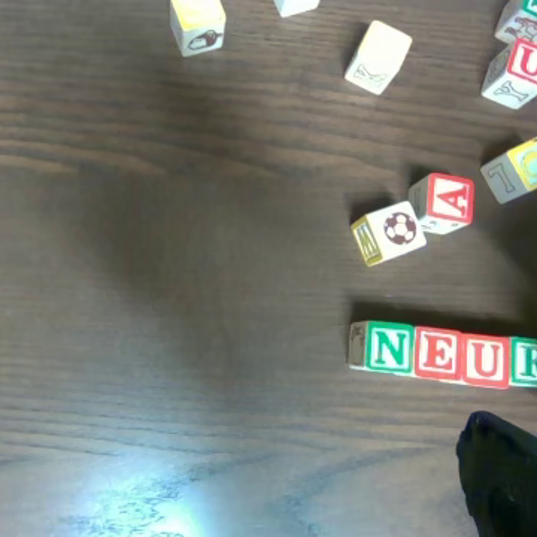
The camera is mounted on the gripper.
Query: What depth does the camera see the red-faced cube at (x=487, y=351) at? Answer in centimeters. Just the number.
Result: 29.1
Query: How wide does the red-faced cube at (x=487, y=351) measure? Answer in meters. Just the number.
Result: 0.029
